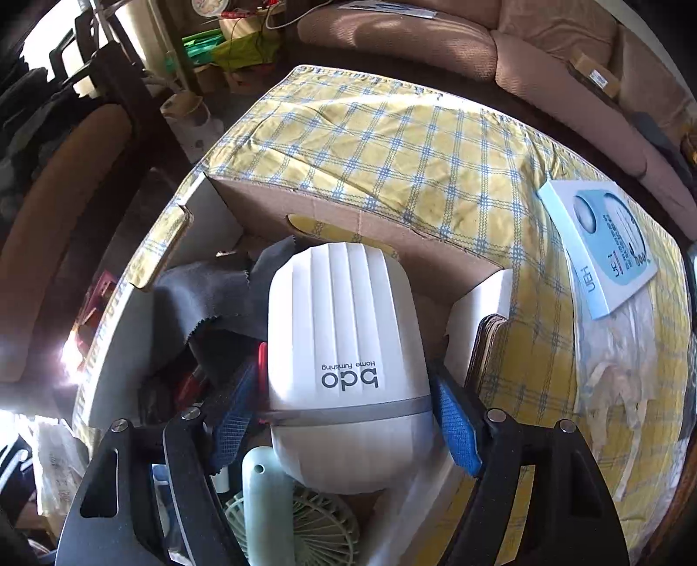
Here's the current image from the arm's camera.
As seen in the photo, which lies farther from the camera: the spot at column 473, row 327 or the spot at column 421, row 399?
It's the spot at column 473, row 327.
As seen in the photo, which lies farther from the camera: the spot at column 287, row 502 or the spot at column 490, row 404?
It's the spot at column 490, row 404.
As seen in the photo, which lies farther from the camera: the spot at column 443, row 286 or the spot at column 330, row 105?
It's the spot at column 330, row 105.
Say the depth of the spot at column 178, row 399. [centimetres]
Close to 13.0 cm.
